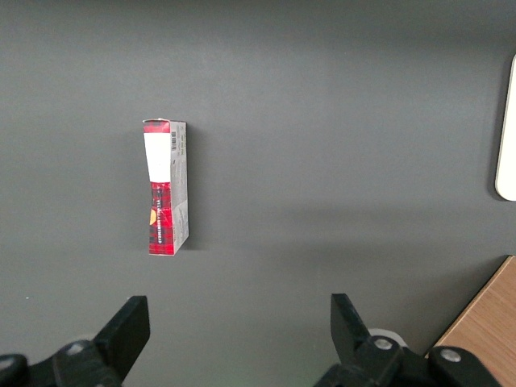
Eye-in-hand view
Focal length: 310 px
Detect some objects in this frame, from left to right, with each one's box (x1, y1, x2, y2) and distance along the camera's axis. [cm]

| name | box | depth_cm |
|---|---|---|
| red and white box | [144, 119, 189, 256] | 43.6 |
| brown wooden board | [436, 256, 516, 386] | 55.2 |

